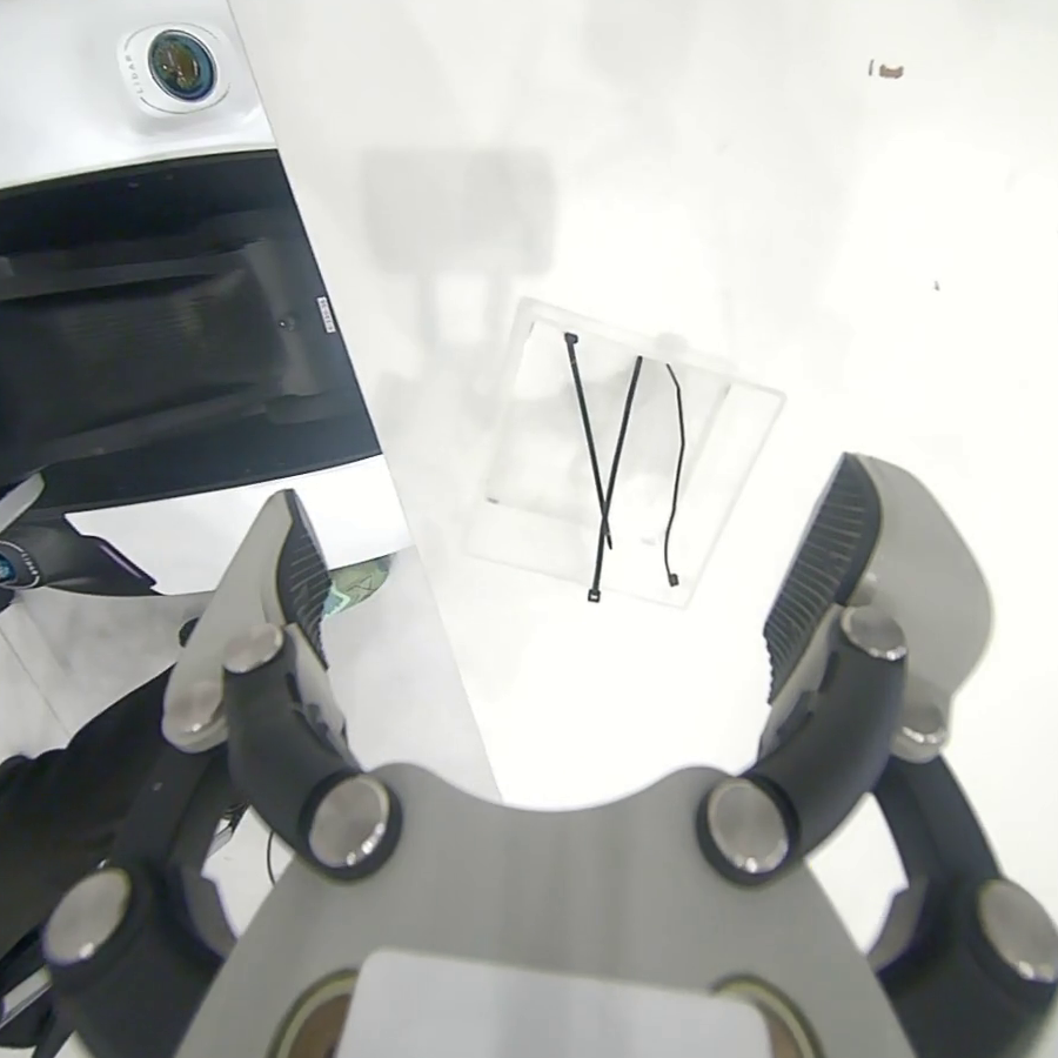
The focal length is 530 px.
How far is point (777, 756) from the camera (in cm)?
6.4
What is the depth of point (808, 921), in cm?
5.0
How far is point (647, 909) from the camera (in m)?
0.052
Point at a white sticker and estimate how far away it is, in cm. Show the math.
Location: (435, 1033)
Opposite edges: (345, 1031), (765, 1031)
Size in the image = 765 - 345 = 420 px
Physical size ~ 3.6 cm
Distance = focal length * physical size / size in the image = 530 * 3.6 / 420 = 4.5 cm
